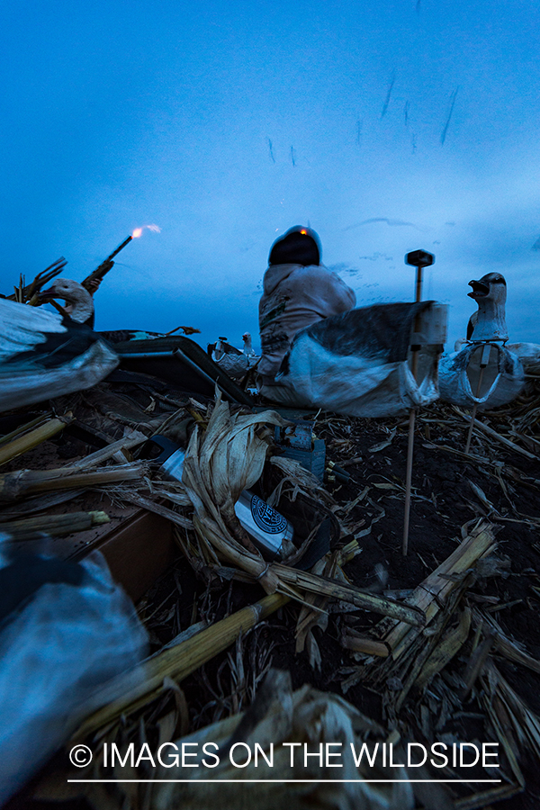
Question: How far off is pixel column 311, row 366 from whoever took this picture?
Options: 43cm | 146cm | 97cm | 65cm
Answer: 97cm

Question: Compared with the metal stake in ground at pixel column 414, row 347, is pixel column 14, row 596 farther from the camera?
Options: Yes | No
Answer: No

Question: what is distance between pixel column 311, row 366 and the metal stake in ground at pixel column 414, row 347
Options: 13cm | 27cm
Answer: 27cm

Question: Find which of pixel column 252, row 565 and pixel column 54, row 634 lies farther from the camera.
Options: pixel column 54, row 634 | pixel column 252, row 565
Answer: pixel column 252, row 565

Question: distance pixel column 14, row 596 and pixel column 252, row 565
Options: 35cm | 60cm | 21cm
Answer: 35cm

